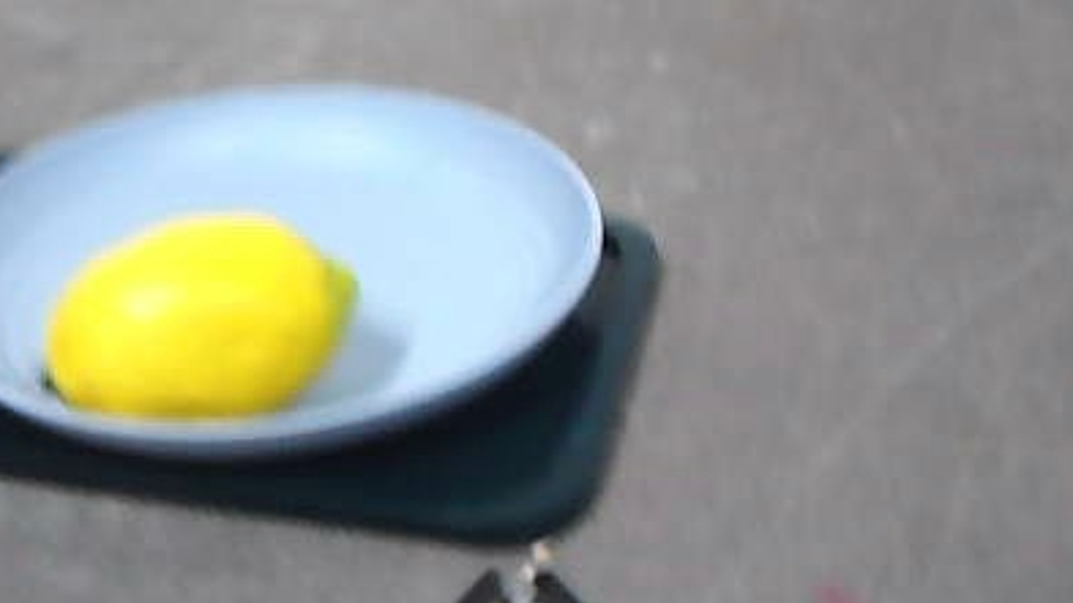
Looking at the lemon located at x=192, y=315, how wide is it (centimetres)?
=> ~7.4 cm.
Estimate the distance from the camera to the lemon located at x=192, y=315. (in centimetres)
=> ~29.7 cm.
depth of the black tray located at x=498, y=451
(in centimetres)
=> ~32.5 cm.
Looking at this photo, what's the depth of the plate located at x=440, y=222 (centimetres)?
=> ~40.7 cm.
